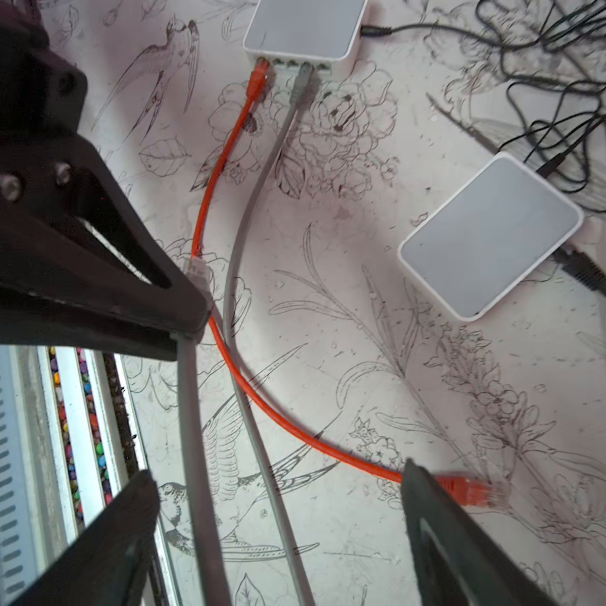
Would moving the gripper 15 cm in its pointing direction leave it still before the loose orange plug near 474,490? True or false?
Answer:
False.
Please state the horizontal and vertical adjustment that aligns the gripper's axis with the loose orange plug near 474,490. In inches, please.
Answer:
5 right, 4 down
